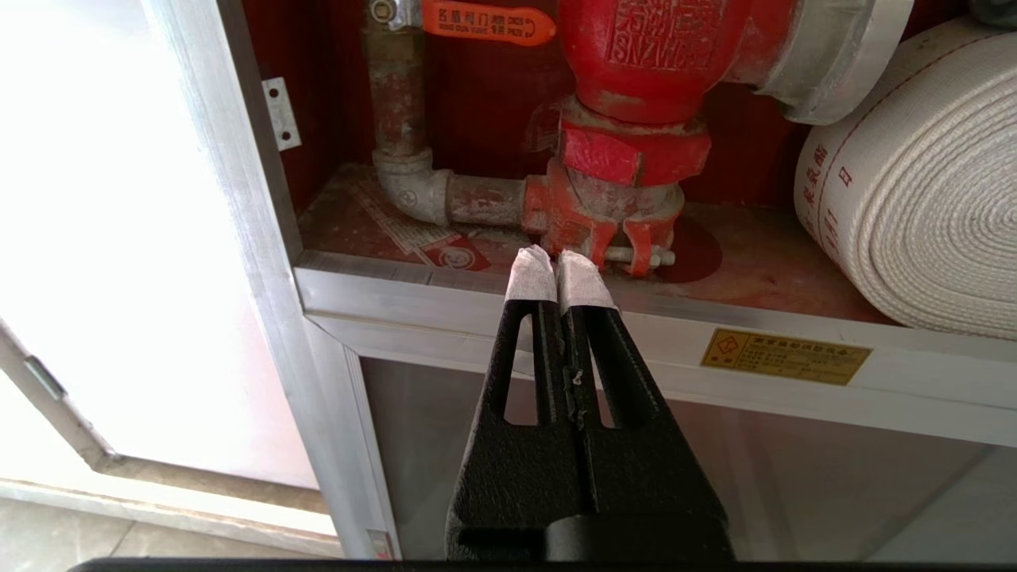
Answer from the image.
Based on this photo, what's the distance between the yellow label and the rolled white hose in cm? Number only.
11.7
What's the biggest dimension of the yellow label in cm? Number only.
9.2
depth of the rolled white hose
Report lengths in cm. Number only.
28.3
How far away from the viewer does the valve sit in cm? Number only.
26.1
